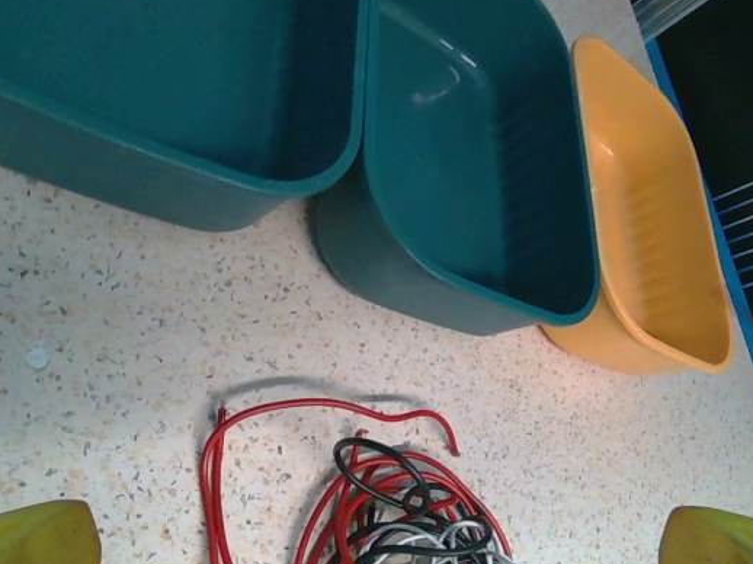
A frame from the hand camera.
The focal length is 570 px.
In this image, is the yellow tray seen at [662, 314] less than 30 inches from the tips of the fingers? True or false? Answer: true
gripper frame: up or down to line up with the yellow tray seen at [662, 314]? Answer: down
